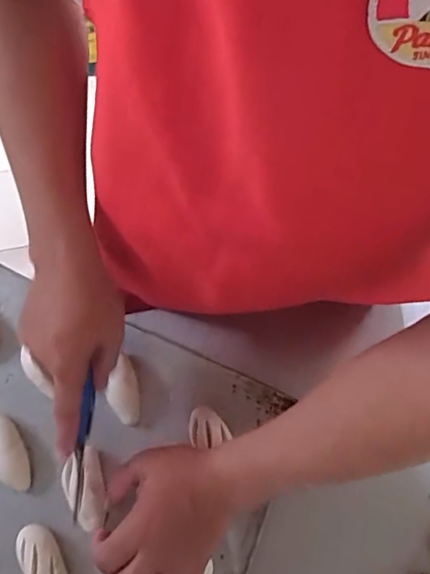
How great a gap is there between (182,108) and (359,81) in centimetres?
10.4

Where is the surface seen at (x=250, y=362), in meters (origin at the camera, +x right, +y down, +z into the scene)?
(0.044, 0.092, 0.634)

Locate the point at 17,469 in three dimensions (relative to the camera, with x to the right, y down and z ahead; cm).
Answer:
(-20.2, 18.5, 52.3)

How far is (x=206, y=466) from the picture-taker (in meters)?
0.461

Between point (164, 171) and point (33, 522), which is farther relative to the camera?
point (33, 522)

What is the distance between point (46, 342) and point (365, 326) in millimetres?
369

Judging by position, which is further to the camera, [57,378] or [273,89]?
[57,378]

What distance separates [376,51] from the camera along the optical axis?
0.166 metres

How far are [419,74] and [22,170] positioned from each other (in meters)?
0.337

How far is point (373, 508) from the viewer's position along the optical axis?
55.4 cm

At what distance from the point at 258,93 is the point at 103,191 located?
0.755 ft

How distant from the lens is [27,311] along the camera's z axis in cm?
43.4

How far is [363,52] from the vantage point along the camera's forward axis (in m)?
0.167

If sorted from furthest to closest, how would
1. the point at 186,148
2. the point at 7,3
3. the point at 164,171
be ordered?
the point at 7,3
the point at 164,171
the point at 186,148

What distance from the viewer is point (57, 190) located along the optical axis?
0.414 meters

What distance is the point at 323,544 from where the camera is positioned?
0.554m

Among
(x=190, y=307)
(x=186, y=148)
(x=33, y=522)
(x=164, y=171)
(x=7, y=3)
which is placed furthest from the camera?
(x=33, y=522)

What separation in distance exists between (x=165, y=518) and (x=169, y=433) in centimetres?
11.8

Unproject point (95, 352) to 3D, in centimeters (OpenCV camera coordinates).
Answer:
(-10.3, 5.5, 43.1)

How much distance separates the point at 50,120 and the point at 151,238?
0.447 ft

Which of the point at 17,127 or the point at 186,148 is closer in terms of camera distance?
the point at 186,148

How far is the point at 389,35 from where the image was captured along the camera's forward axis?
161 mm

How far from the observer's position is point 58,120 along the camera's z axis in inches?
16.00
